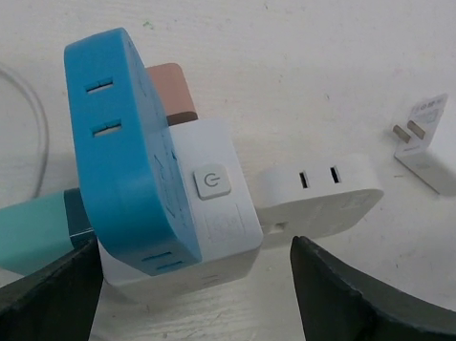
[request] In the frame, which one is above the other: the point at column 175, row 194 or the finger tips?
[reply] The point at column 175, row 194 appears above the finger tips in the frame.
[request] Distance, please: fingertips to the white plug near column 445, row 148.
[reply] Distance is 0.205 m.
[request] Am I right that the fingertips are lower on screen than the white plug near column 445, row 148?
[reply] Yes.
